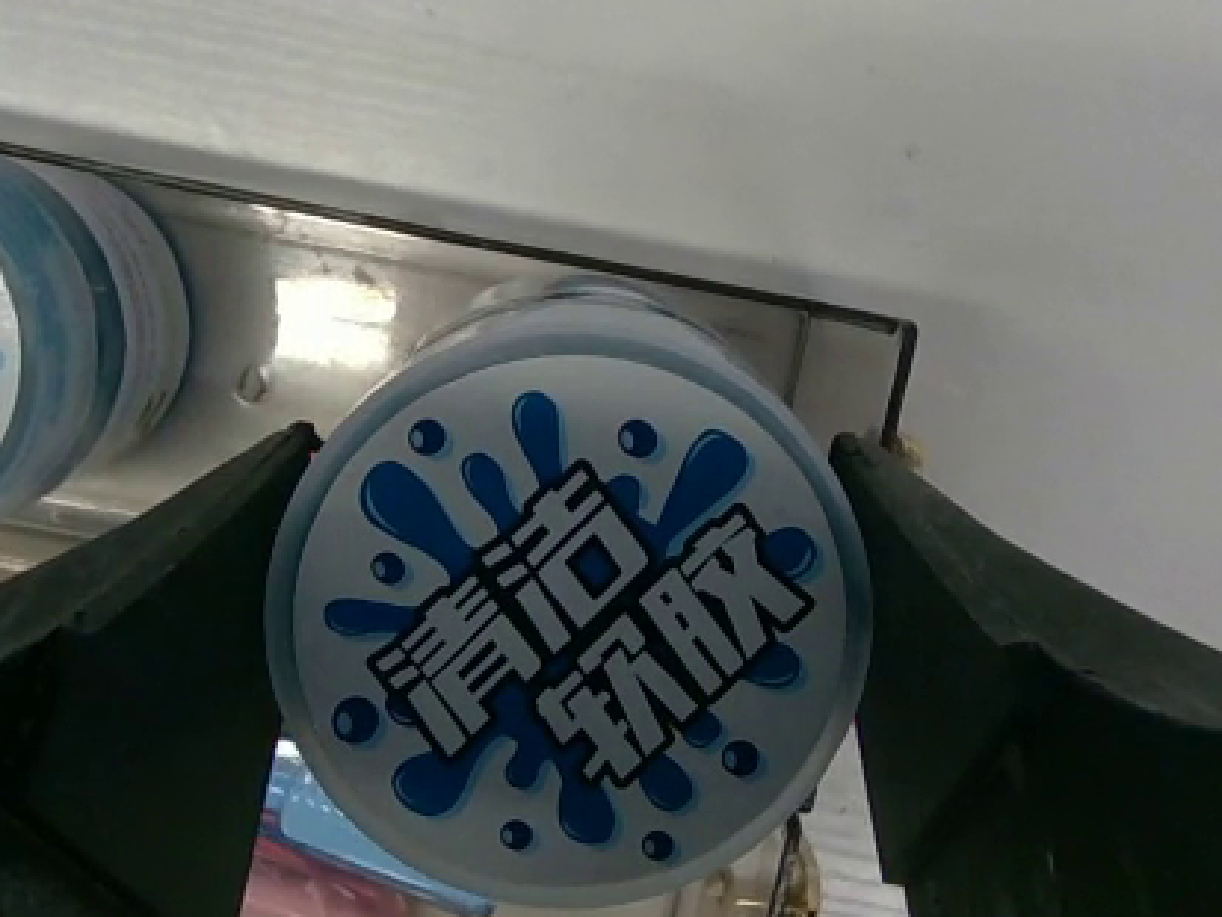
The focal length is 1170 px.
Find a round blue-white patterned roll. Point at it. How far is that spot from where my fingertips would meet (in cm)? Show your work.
Where the fingertips would meet: at (572, 463), depth ≈ 14.9 cm
Round blue-white patterned roll: at (569, 631), depth ≈ 12.0 cm
Forward = object depth - fingertip depth = 12.0 - 14.9 = -2.9 cm
Right of the fingertips ≈ 0.1 cm
Down from the fingertips ≈ 1.4 cm
Straight-line distance = √(forward² + right² + down²) = √((-2.9)² + 0.1² + 1.4²) = 3.2 cm
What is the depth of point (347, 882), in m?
0.233
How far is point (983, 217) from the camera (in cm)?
24.0
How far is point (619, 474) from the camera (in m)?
0.119
